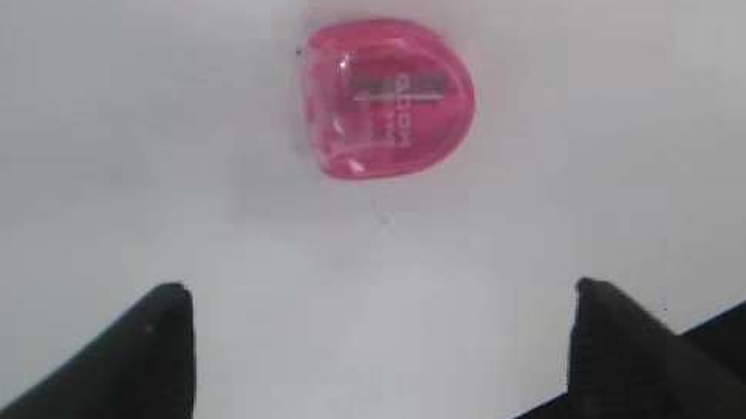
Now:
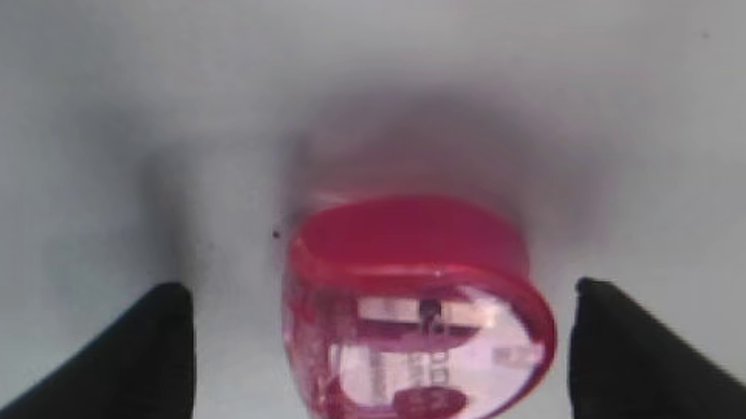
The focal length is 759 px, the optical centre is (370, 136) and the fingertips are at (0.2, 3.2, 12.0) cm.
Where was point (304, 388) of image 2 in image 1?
[316, 146]
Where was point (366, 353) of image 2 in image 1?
[359, 110]
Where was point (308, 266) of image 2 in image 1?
[321, 52]
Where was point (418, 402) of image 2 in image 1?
[392, 137]
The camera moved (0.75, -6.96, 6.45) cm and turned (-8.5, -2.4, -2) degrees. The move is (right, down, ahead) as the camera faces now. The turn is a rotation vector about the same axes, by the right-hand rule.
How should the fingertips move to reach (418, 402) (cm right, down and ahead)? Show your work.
In image 1: (392, 137)
Lens distortion: small
With the camera's turn undone = (392, 137) rotated by (8.5, 2.4, 2) degrees = (426, 25)
Shift in y = 25 - 402 = -377 px
Pixels from centre = 25 - 136 = -111 px
Depth = (focal length × move down - pixels from centre × move ahead) / shift = (759 × (-6.96) - (-111) × 6.45) / (-377) = (-5282.64 - (-715.95)) / (-377) = -4566.69 / (-377) = 12.1 cm
Right of the camera = (x - centre x) × depth / focal length = (418 - 370) × 12.1 / 759 = 0.8 cm
Down from the camera = (y - centre y) × depth / focal length = (402 - 136) × 12.1 / 759 = 4.2 cm
Offset = (right, down, depth) - fingertips = (0.8, 4.2, 12.1) - (0.2, 3.2, 12.0) = (0.6, 1.0, 0.1) cm
Between the fingers? yes
